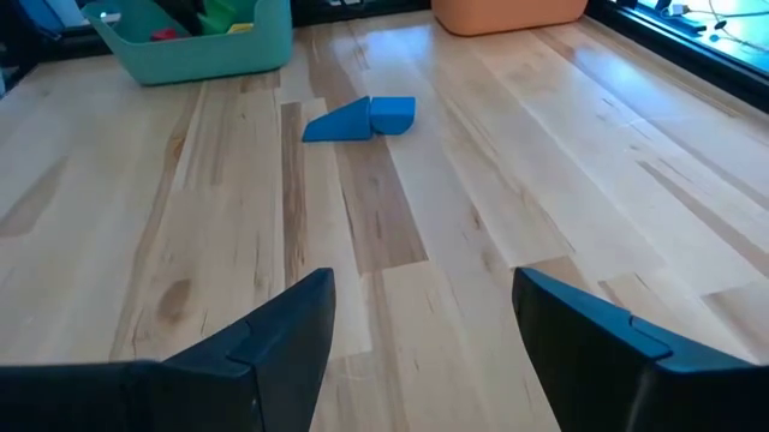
How far ahead of the fingertips, along the gripper's axis, is the teal tray at pixel (198, 58), in mm?
356
How far ahead of the fingertips, along the gripper's axis, is the blue block at pixel (393, 109), in mm?
243
Up or down in the image to point at the blue block at pixel (393, 109)?
up
Give the vertical distance between the gripper's pointing direction and the teal tray at pixel (198, 58) in the hand-mounted camera view. [mm] Positive means up.
70
Give the horizontal offset in the image from the fingertips to the teal tray at pixel (198, 58). [mm] Use signs: + is right.
-220
